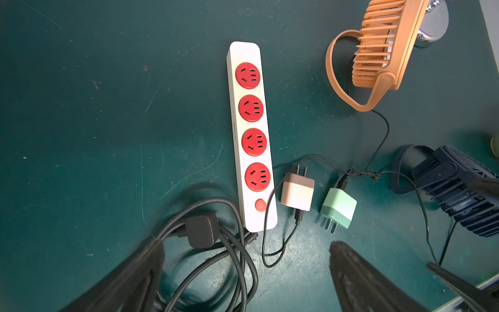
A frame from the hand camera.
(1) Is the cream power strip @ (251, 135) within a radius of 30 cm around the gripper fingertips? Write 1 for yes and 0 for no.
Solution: 1
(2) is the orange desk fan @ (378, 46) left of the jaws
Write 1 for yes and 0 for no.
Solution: 0
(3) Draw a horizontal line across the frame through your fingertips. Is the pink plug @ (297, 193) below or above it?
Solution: Above.
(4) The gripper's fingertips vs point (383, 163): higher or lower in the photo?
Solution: Lower.
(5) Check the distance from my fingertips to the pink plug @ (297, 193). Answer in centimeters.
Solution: 17.3 cm.
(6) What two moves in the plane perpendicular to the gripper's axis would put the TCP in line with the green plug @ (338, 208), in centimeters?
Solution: 14.0 cm right, 10.5 cm down.
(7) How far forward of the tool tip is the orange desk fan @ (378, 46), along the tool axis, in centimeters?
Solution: 20.9 cm.
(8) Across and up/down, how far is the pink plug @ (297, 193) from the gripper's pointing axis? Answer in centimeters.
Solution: 7.3 cm right, 7.6 cm down.
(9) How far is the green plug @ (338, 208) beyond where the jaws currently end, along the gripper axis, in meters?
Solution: 0.139 m.
